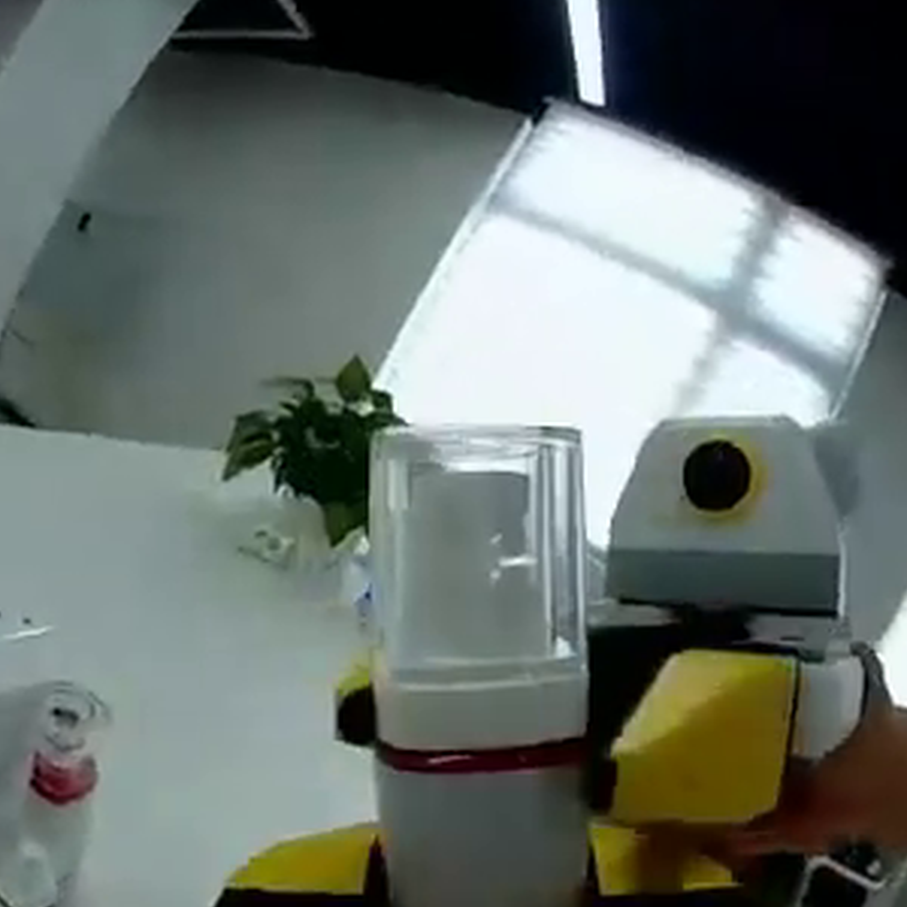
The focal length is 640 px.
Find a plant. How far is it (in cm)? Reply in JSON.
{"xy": [315, 436], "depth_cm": 99.8}
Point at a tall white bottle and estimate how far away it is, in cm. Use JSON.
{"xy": [479, 509], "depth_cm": 8.4}
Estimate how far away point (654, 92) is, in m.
2.225
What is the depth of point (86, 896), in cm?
30.8
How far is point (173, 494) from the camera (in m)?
1.140
